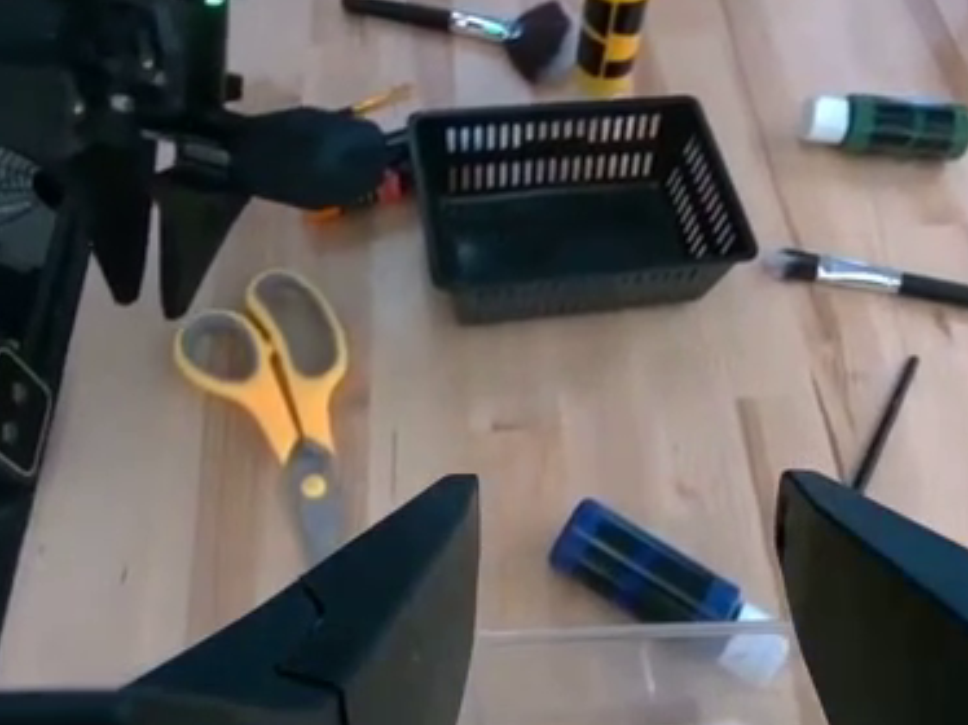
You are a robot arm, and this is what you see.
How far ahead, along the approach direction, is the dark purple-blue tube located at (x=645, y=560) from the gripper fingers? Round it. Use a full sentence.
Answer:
The fingertips would draw level with the dark purple-blue tube located at (x=645, y=560) after a forward move of 20 centimetres.
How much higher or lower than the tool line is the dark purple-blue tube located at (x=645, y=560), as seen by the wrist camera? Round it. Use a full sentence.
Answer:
According to the wrist camera, the dark purple-blue tube located at (x=645, y=560) sits relative to the claw's center line at 13 centimetres down.
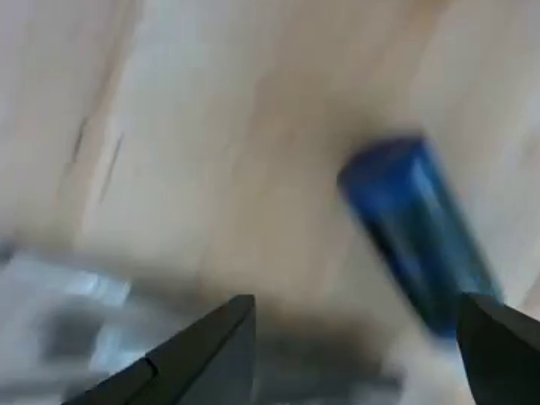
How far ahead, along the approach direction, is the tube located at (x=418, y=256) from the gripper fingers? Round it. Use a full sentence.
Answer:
The fingertips would draw level with the tube located at (x=418, y=256) after a forward move of 6 centimetres.
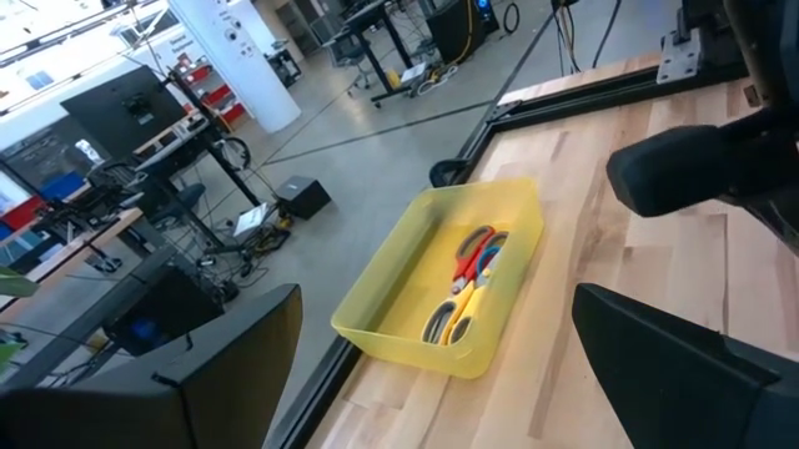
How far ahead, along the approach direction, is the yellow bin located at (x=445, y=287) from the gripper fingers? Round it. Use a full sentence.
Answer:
The fingertips would draw level with the yellow bin located at (x=445, y=287) after a forward move of 38 centimetres.
